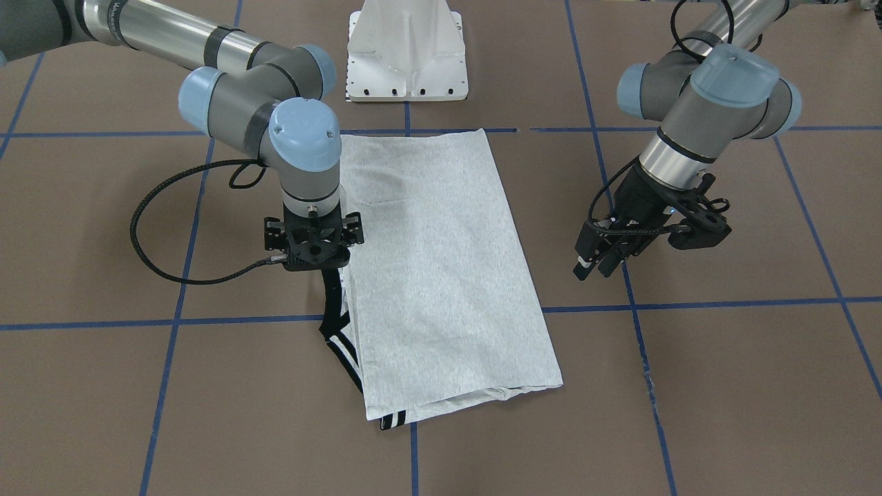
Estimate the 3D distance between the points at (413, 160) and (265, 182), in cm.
29.3
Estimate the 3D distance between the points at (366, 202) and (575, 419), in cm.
53.8
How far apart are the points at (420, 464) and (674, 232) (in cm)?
50.1
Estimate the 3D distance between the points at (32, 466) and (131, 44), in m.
0.644
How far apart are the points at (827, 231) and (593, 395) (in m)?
0.608
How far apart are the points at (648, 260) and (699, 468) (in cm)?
35.7
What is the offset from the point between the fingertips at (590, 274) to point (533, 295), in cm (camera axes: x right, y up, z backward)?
-5.6, -4.4, -14.3
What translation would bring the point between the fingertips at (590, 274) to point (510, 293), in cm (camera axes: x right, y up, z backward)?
-9.8, -4.0, -14.6
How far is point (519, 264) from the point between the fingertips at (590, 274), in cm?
18.1
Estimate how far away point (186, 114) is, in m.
0.554
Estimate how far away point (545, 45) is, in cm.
112.3
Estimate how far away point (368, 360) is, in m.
0.781
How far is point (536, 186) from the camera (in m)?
0.961
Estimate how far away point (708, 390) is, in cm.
80.3
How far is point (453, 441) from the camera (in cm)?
74.9
